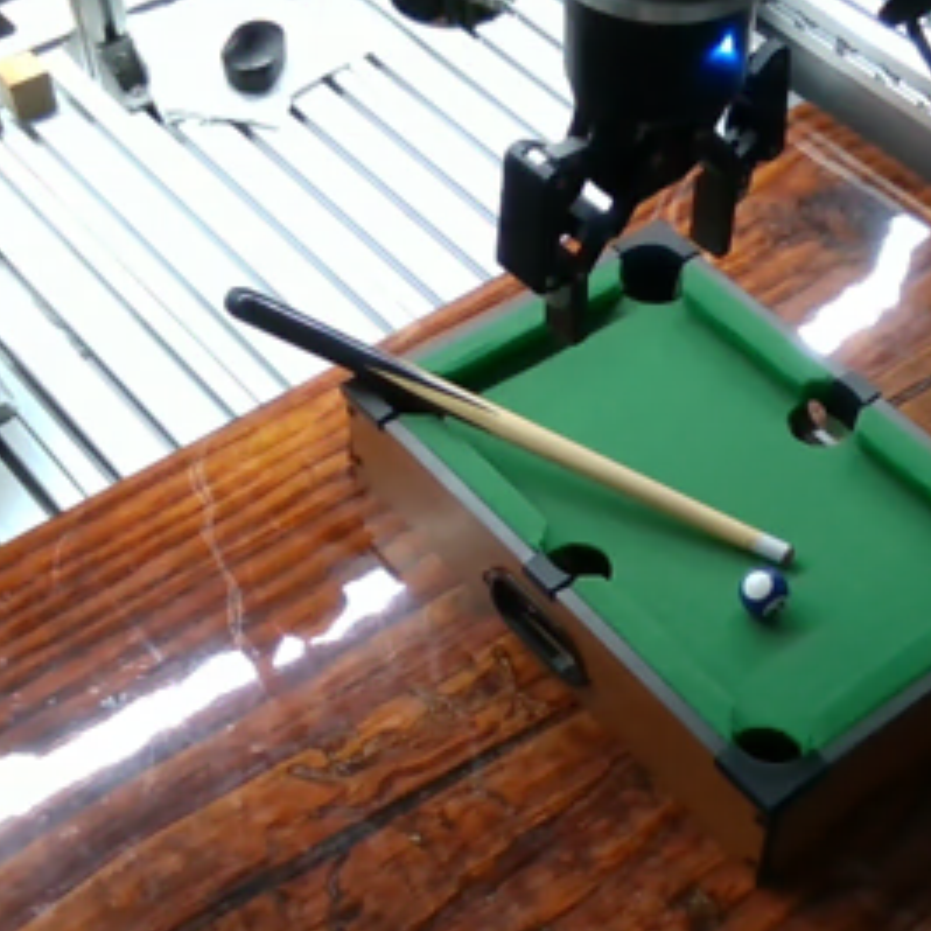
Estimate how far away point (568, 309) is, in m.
0.706
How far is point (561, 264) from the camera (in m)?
0.681
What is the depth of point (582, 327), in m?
0.714
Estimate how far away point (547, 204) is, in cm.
64.2
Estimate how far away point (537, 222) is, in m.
0.648
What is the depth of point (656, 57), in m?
0.609
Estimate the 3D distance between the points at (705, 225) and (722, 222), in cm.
1.4
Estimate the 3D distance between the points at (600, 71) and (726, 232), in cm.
14.0
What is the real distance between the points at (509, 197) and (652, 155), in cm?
6.1
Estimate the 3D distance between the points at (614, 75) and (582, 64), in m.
0.016
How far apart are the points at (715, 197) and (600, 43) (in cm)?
13.8
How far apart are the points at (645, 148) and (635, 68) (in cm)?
4.7
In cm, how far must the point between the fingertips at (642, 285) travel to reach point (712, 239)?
4.3
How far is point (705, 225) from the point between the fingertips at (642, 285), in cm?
4.4
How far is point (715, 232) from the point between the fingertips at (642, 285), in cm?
4.4
